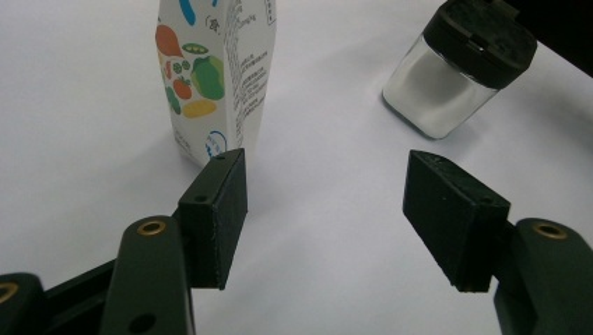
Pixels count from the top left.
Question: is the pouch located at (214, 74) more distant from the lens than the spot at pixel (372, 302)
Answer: No.

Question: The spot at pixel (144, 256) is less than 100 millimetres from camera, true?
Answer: Yes.

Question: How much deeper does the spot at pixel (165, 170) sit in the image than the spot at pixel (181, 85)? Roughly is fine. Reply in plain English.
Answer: In this image, the spot at pixel (165, 170) is behind the spot at pixel (181, 85) by roughly 34 millimetres.

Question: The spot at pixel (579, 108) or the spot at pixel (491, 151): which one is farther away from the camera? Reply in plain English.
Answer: Of the spot at pixel (579, 108) and the spot at pixel (491, 151), the one sitting further away is the spot at pixel (579, 108).

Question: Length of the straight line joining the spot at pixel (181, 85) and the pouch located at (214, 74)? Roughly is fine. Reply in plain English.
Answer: A straight line from the spot at pixel (181, 85) to the pouch located at (214, 74) would be 24 millimetres long.

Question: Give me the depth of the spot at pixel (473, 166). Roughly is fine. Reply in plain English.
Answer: From the viewpoint of this photo, the spot at pixel (473, 166) is 265 millimetres away.

